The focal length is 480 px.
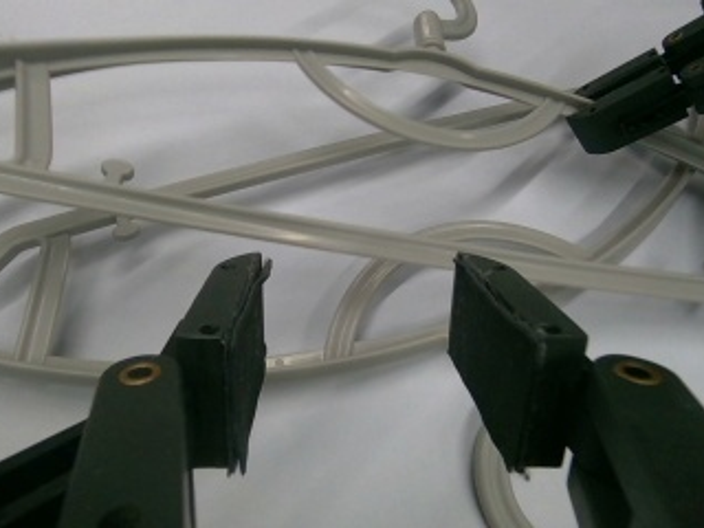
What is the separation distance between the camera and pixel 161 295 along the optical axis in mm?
177

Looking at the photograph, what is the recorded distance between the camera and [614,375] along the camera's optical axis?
0.071 meters

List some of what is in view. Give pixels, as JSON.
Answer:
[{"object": "hanger bar", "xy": [304, 229]}]

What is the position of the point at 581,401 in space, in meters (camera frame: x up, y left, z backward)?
(-0.020, -0.034, -0.073)

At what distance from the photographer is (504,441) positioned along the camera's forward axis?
0.083 meters

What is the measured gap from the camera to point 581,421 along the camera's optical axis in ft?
0.240

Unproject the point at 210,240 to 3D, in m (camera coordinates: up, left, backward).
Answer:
(0.010, 0.059, -0.194)

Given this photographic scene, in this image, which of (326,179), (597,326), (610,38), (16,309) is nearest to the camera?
(16,309)

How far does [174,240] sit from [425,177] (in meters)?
0.119

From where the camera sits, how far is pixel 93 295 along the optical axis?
0.173 meters

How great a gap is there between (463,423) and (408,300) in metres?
0.050

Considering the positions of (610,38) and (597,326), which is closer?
(597,326)

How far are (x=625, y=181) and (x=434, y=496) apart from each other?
0.598ft

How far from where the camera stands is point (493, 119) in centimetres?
24.9

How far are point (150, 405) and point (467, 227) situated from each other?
17.7cm

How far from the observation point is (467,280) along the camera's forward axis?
0.097 metres

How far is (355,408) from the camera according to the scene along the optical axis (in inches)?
6.58

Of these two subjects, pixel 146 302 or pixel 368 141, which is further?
pixel 368 141
